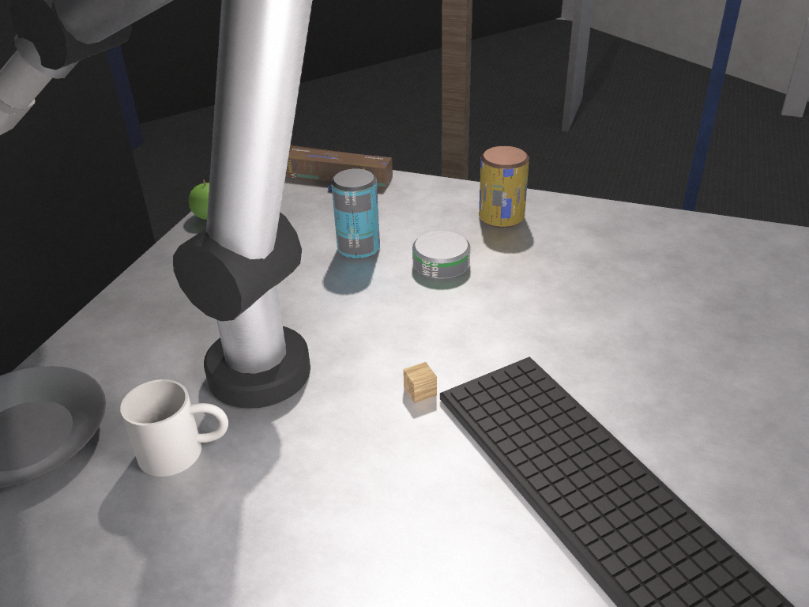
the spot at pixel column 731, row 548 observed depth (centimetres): 73
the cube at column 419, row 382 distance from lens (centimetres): 91
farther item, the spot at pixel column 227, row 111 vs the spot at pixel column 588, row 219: spot at pixel column 588, row 219
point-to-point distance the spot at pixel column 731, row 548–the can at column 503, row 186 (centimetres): 63
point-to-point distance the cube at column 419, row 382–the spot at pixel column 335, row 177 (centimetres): 37
